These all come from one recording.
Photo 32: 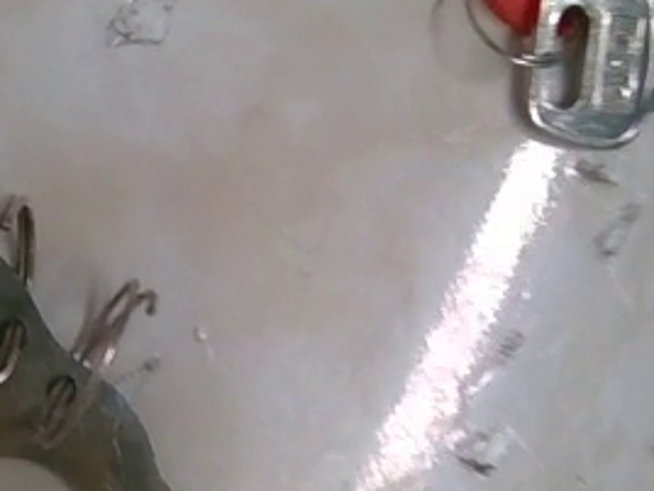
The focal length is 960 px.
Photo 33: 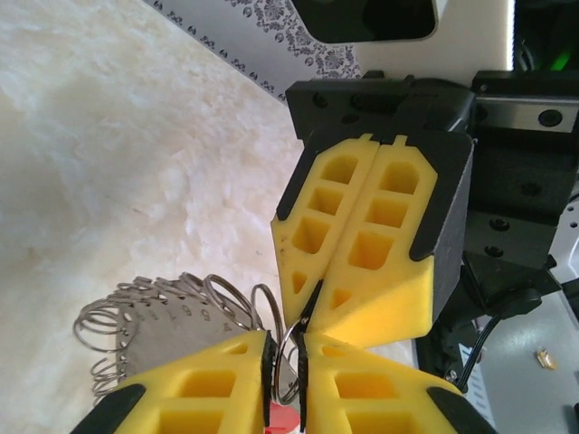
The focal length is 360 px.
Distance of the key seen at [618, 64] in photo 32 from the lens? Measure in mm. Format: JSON {"result_mm": 152}
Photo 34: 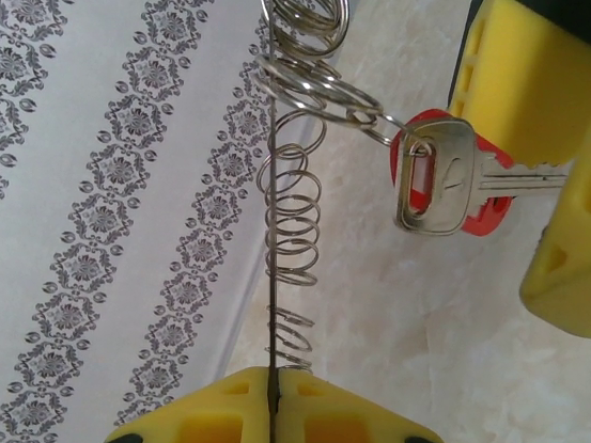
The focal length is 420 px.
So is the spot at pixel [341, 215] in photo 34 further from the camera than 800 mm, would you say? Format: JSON {"result": false}
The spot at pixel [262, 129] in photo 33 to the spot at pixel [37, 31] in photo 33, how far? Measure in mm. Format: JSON {"result_mm": 250}
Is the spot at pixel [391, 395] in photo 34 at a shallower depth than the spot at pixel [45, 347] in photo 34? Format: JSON {"result": true}
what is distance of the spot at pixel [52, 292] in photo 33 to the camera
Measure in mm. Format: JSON {"result_mm": 218}
